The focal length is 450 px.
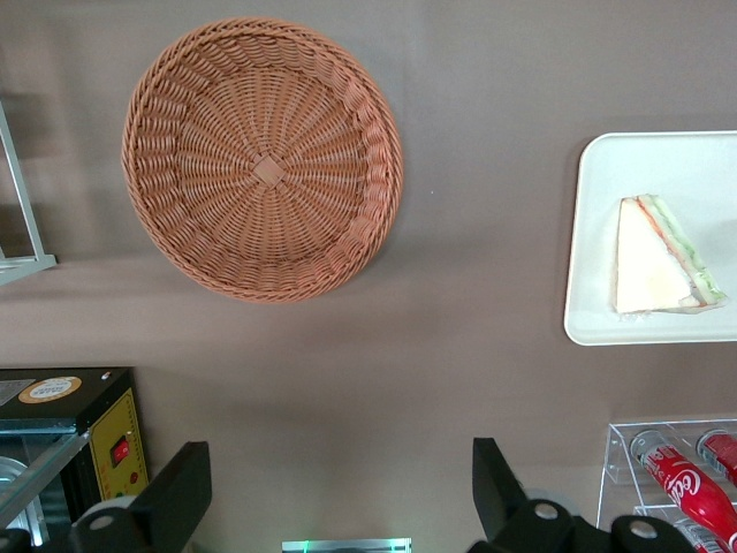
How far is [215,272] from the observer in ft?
1.69

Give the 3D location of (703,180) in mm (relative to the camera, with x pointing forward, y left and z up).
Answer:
(537, -400, 124)

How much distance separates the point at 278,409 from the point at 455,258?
313 millimetres

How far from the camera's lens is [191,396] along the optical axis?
1.974 feet

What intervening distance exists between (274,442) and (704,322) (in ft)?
1.98

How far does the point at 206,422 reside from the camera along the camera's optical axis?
61.2cm

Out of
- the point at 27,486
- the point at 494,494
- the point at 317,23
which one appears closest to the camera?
the point at 494,494

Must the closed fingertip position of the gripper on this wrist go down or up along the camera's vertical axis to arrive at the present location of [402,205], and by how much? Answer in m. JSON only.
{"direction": "up", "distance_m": 0.145}

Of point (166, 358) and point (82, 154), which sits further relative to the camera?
point (166, 358)

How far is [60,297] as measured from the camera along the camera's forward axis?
0.56m

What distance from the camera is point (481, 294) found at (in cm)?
57.0

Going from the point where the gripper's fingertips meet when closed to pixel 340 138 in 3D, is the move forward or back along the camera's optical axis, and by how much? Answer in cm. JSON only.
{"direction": "forward", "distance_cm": 34.0}

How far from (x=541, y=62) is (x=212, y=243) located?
0.43m

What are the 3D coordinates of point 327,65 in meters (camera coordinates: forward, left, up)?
(0.455, 0.045, 0.223)

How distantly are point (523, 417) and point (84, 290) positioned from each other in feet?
1.98

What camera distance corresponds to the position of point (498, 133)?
51.8cm

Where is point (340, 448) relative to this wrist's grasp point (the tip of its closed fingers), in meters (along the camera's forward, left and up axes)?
(0.464, 0.032, -0.181)

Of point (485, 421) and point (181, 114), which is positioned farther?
point (485, 421)

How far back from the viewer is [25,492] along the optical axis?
396 mm

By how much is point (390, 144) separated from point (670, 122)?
1.104ft

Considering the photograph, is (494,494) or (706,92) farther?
(706,92)

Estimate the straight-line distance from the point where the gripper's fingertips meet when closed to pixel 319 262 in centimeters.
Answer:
38.0

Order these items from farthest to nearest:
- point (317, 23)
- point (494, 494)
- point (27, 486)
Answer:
point (317, 23) > point (27, 486) > point (494, 494)

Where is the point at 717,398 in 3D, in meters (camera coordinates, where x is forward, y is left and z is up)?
(0.621, -0.484, -0.161)

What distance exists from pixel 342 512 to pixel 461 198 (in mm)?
480

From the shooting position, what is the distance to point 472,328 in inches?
22.95

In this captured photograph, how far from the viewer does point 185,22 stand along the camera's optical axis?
0.48m
